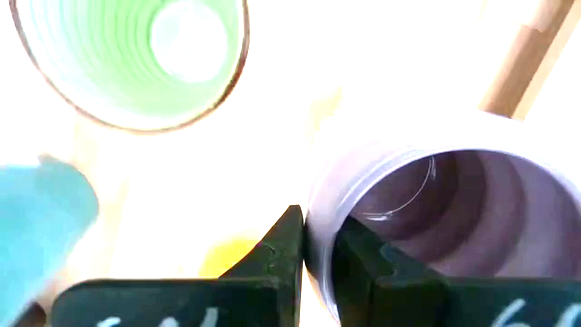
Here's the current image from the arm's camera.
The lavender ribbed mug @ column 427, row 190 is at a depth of sixteen centimetres.
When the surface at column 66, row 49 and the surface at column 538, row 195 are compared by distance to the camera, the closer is the surface at column 538, row 195.
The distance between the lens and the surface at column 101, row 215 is twenty-four centimetres.
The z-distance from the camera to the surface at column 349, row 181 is nine centimetres.
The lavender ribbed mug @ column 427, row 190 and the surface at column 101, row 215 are twenty-four centimetres apart.
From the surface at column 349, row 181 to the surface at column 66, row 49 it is thirteen centimetres.
